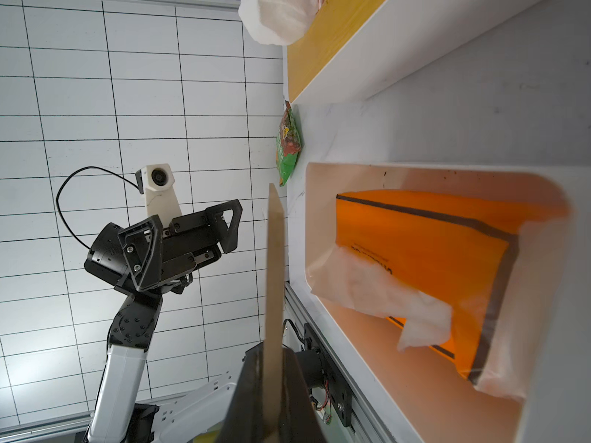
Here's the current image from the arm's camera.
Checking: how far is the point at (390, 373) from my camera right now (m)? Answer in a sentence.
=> The range from the camera to the point at (390, 373) is 0.170 m.
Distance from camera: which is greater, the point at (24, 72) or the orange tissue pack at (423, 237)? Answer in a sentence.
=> Of the point at (24, 72) and the orange tissue pack at (423, 237), the more distant from the viewpoint is the point at (24, 72).
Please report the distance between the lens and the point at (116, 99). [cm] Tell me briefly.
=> The point at (116, 99) is at a depth of 59.3 cm.
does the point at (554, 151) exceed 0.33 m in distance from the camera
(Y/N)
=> N
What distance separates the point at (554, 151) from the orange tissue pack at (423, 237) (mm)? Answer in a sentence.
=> The Euclidean distance from the point at (554, 151) to the orange tissue pack at (423, 237) measures 93 mm.
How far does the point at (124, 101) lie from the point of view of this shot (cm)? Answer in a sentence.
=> The distance between the lens and the point at (124, 101) is 59.8 cm.
